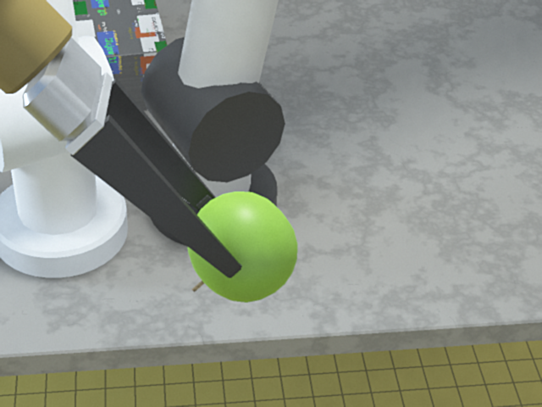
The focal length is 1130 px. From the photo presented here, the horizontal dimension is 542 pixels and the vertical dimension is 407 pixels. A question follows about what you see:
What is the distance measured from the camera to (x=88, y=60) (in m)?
0.66

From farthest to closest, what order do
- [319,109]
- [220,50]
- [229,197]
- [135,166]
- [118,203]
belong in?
1. [319,109]
2. [118,203]
3. [220,50]
4. [229,197]
5. [135,166]

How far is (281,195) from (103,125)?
639 mm

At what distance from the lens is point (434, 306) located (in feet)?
3.61

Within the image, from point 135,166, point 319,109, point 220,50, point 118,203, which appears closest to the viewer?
point 135,166

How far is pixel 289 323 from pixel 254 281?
436mm

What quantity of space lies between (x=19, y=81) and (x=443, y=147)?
0.77m

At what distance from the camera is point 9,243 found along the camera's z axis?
110.2 centimetres

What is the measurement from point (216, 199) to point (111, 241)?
0.47m

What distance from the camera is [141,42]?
1296 millimetres

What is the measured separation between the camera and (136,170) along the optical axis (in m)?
0.61

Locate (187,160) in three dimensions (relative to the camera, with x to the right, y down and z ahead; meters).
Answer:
(-0.080, -0.041, 1.081)

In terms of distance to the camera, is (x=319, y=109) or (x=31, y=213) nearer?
(x=31, y=213)

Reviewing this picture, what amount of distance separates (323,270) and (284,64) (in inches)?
14.74

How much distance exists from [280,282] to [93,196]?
0.49m

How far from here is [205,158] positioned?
1.07 meters

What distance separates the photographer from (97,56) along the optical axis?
3.385ft

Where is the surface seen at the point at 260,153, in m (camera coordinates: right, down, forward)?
(-0.010, -0.049, 1.106)

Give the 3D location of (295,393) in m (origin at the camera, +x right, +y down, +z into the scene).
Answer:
(0.042, 0.331, 1.975)

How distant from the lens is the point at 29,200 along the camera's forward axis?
3.573 ft

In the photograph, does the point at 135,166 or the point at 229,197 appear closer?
the point at 135,166

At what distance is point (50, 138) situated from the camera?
101.9cm
